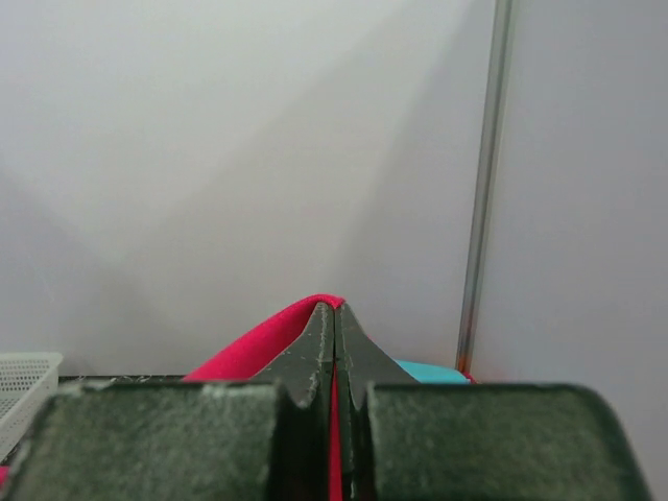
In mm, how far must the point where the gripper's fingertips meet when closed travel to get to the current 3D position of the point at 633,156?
456

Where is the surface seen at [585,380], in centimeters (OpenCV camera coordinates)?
(32.3, 16.4, 52.9)

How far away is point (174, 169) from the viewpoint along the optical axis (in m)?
0.810

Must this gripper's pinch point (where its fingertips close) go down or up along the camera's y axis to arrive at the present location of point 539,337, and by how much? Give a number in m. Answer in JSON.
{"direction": "down", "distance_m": 0.113}

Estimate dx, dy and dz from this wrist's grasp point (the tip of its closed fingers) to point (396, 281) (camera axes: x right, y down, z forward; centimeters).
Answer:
(13.2, 4.0, 77.4)

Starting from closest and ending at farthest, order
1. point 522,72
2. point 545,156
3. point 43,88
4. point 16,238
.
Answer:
point 545,156
point 522,72
point 43,88
point 16,238

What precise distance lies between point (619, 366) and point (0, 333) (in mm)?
1276

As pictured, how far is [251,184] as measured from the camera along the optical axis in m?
0.824

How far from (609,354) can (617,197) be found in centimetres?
18.7

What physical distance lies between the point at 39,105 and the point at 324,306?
0.885 m

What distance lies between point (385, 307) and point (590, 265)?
497 mm

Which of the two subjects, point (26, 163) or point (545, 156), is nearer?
point (545, 156)

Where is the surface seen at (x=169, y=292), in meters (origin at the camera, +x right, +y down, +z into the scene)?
(-0.389, 0.087, 0.940)

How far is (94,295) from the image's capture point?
37.16 inches

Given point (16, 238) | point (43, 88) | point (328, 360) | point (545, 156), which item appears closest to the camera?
point (328, 360)

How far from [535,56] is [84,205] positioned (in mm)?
891

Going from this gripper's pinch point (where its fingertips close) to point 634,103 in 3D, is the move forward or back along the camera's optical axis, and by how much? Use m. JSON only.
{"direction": "forward", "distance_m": 0.290}

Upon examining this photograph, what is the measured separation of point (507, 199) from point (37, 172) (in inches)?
36.37

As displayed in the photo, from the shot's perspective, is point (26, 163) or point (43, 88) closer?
point (43, 88)

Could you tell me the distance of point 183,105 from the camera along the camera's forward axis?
2.487ft

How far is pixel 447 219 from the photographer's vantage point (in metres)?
0.856

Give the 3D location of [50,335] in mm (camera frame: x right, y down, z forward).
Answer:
(-710, 199, 998)

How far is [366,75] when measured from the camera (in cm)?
73.5

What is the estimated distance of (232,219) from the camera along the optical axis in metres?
0.858

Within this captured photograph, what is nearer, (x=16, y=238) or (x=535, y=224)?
(x=535, y=224)

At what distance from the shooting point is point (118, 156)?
79.9 cm

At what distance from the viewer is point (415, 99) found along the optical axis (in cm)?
75.3
